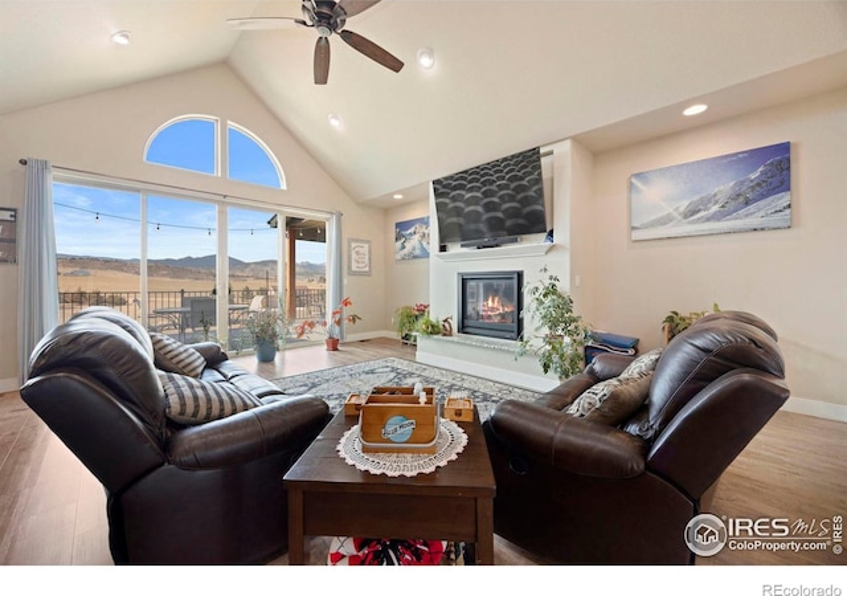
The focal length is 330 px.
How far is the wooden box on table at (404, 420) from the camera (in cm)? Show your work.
Endpoints: (358, 421), (439, 421)
True span ≈ 26.9 cm
Span in the image = 439 - 358 = 81 px
Depth = focal length * true span / span in the image = 330 * 26.9 / 81 = 109.6 cm
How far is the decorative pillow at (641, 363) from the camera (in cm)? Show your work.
Endpoints: (619, 377), (663, 350)
True span ≈ 23.4 cm
Span in the image = sqrt((663 - 619)^2 + (377 - 350)^2) = 52 px
Depth = focal length * true span / span in the image = 330 * 23.4 / 52 = 148.5 cm
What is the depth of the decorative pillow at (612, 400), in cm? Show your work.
Endpoints: (581, 417), (651, 375)
True span ≈ 32.2 cm
Span in the image = sqrt((651 - 581)^2 + (417 - 375)^2) = 82 px
Depth = focal length * true span / span in the image = 330 * 32.2 / 82 = 129.6 cm
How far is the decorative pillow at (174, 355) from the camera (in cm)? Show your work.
Endpoints: (150, 338), (206, 363)
True span ≈ 38.2 cm
Span in the image = sqrt((206 - 150)^2 + (363 - 338)^2) = 61 px
Depth = focal length * true span / span in the image = 330 * 38.2 / 61 = 206.7 cm
